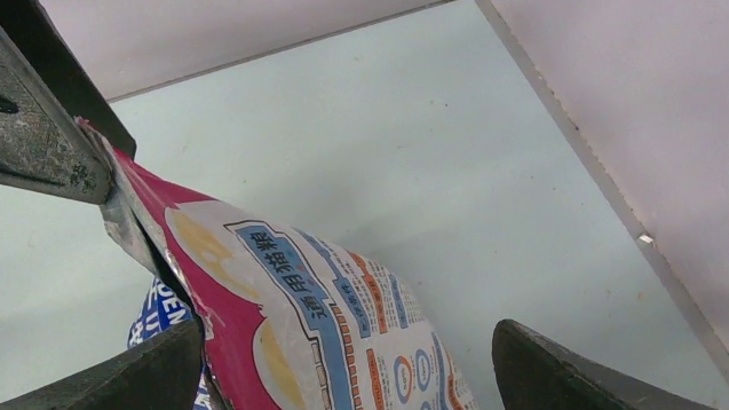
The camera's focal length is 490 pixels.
What's the distance between the gripper's fingertips and the bag seen at column 362, row 372?
1. 7.8 centimeters 2. 12.8 centimeters
1

